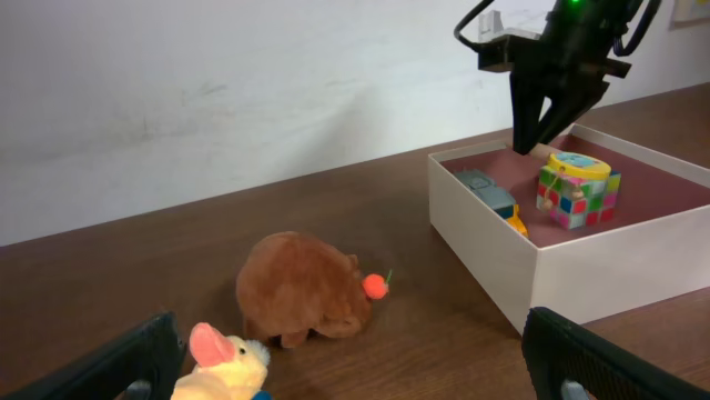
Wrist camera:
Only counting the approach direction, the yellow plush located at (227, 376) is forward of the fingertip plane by 9.4 centimetres.
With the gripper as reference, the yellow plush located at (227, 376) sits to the left.
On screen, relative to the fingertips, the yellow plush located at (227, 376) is lower.
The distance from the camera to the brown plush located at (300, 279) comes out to 28.4 centimetres.
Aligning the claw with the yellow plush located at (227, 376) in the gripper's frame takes 8.6 centimetres left and 14.0 centimetres down.
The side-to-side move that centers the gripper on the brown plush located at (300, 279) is 4.4 centimetres left.
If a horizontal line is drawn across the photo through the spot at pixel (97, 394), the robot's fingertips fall above it.
